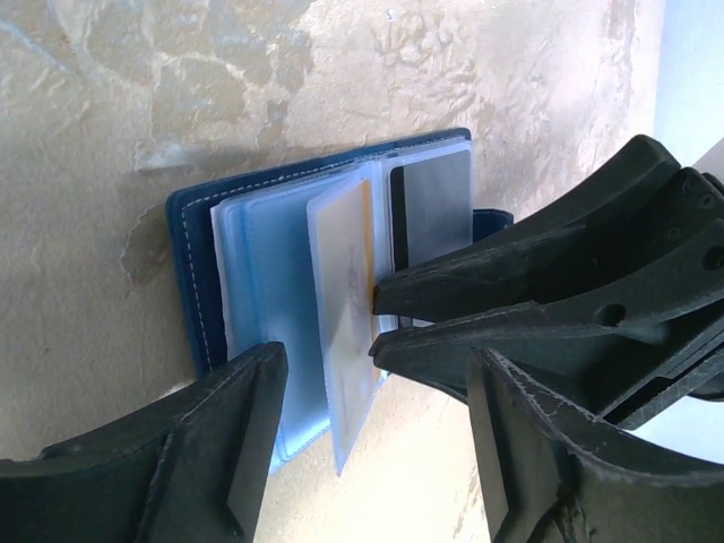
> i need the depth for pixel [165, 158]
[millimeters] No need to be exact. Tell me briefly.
The range from the camera to pixel [165, 158] is 133 mm.
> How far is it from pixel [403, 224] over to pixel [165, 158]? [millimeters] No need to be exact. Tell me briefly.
As the crow flies, pixel [403, 224] to pixel [165, 158] is 97 mm.
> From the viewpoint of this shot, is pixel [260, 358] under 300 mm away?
yes
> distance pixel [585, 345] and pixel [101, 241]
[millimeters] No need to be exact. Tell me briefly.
In the real scene, pixel [585, 345] and pixel [101, 241] are separated by 150 mm, point to point.
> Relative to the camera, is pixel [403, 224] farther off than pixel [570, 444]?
yes
